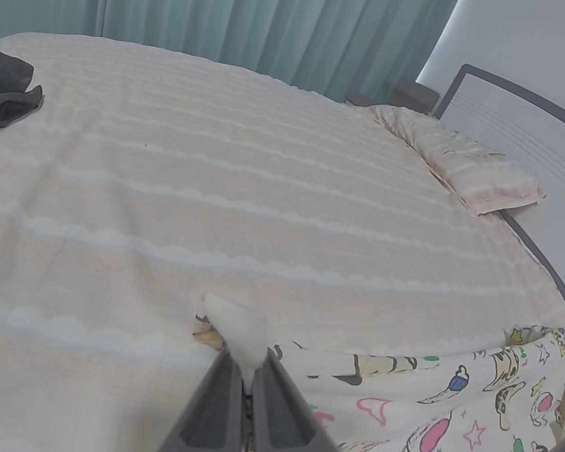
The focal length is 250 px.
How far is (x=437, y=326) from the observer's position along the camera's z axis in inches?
9.69

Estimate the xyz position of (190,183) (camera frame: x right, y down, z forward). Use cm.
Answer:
(-9.7, -4.5, 25.5)

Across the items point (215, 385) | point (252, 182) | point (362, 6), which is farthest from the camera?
point (362, 6)

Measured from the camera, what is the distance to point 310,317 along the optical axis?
0.196 m

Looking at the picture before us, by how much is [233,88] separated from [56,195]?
22.31 inches

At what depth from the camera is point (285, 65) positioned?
3.822 ft

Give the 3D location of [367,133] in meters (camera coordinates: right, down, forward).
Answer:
(0.274, -0.288, 0.765)

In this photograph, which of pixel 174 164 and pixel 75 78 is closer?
pixel 174 164

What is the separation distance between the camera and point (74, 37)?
599mm

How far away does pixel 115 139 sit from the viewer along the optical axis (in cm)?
25.9

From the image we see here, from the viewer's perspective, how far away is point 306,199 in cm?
32.3

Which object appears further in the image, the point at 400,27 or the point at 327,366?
the point at 400,27

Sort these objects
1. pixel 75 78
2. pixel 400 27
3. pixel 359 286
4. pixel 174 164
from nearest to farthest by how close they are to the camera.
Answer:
pixel 359 286 < pixel 174 164 < pixel 75 78 < pixel 400 27

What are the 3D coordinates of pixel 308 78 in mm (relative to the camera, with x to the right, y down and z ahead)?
(156, -781, 1240)

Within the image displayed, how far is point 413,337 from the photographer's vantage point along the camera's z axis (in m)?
0.221

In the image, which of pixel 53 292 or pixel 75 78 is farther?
pixel 75 78

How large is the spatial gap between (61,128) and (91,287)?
245 mm

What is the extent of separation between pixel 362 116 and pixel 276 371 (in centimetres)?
106.3

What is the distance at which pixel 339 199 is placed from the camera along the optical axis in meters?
0.357

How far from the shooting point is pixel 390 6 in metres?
1.036

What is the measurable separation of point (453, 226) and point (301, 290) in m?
0.420

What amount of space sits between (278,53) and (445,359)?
1.350 m

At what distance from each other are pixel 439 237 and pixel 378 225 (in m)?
0.148
